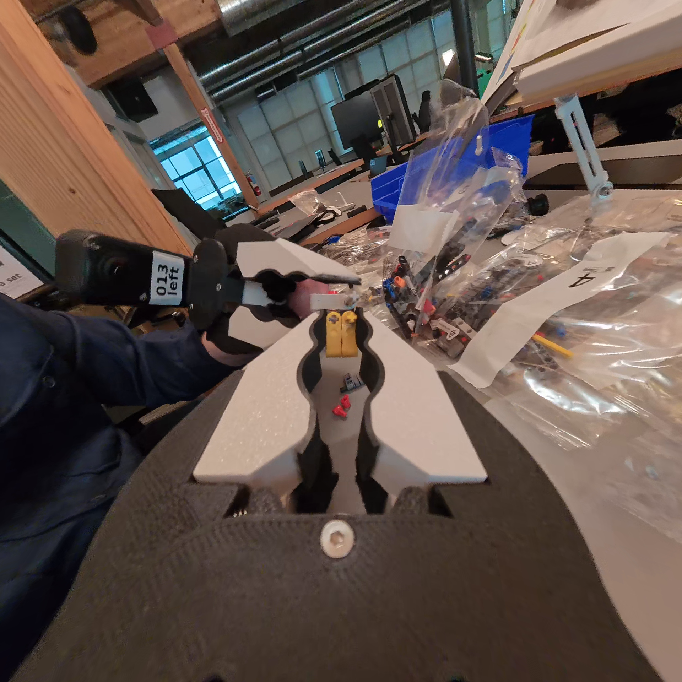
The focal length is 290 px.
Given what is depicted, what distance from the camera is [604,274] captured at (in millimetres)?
218

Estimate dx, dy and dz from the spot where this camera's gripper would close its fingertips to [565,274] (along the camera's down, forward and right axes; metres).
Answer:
(-0.042, 0.091, 0.191)

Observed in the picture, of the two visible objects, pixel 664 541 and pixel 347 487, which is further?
pixel 347 487

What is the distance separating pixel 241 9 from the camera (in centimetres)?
340.4

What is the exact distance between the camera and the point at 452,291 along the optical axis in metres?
0.326

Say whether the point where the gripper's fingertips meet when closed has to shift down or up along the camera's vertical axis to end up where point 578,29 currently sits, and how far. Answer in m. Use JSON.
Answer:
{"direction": "up", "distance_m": 0.258}

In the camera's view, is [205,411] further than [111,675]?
Yes

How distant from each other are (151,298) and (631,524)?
315 mm

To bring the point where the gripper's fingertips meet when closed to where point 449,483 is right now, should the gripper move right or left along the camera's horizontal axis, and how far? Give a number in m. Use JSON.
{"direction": "right", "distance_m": 0.023}

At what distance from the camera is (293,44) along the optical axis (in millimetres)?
4677

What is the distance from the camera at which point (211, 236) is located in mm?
1413

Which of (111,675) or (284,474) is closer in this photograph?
(111,675)

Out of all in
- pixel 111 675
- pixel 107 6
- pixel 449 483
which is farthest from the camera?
pixel 107 6

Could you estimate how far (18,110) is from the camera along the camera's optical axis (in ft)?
1.652

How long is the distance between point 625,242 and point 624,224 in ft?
0.321

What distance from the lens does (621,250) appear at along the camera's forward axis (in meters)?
0.224

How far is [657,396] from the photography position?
172mm

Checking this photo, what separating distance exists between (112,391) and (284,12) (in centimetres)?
616.0

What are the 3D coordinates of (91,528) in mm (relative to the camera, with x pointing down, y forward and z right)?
(176, 269, -234)

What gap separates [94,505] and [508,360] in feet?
1.290

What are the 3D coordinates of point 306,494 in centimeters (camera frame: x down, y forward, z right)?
(11.2, 20.7, -2.5)

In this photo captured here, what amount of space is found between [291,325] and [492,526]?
0.482 feet

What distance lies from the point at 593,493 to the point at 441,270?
0.744ft

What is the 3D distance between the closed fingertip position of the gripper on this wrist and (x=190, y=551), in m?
0.119

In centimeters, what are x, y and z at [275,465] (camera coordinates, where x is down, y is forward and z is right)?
(2.9, 6.6, -1.5)

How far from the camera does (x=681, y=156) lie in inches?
15.90

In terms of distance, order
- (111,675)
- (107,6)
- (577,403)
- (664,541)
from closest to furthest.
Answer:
(111,675) → (664,541) → (577,403) → (107,6)
